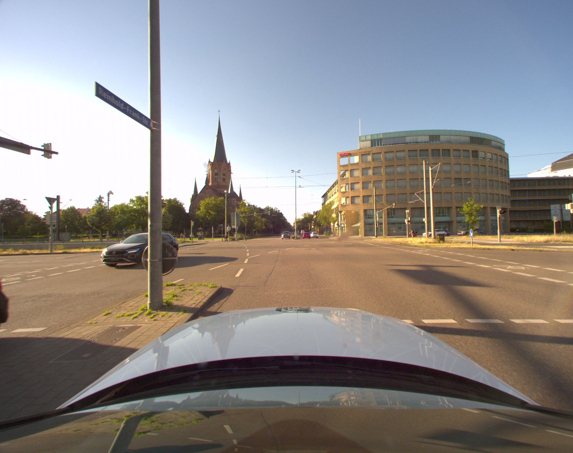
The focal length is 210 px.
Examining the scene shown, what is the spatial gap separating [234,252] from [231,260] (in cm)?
497

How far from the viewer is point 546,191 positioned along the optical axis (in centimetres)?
6597

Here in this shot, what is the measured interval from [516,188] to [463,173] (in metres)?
30.4

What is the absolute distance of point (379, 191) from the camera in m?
53.5

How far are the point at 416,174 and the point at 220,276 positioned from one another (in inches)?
2258

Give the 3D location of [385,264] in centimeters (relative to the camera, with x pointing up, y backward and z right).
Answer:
(-155, -866, 382)

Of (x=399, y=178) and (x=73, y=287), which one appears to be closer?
(x=73, y=287)

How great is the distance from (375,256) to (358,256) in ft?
3.14

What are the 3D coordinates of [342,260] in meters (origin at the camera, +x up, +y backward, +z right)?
(-1.61, -9.96, 2.44)

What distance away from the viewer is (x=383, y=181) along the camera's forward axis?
5329 cm

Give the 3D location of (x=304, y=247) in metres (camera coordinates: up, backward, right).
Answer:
(-1.92, -19.01, 1.25)

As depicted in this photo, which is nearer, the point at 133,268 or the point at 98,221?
the point at 133,268

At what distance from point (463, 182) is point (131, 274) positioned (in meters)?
66.8

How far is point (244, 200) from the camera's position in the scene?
69489mm

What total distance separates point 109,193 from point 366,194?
212ft

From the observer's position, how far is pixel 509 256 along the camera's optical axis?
34.5ft

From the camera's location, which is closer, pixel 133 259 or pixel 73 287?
pixel 73 287

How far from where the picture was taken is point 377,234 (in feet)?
162

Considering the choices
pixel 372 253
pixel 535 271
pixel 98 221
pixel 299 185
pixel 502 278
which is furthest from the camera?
pixel 98 221

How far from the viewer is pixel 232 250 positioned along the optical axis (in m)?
17.7

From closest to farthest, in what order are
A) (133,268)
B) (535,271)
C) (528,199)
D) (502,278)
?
(502,278), (535,271), (133,268), (528,199)

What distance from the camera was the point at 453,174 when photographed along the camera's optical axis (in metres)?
52.1

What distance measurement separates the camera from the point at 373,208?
53956mm
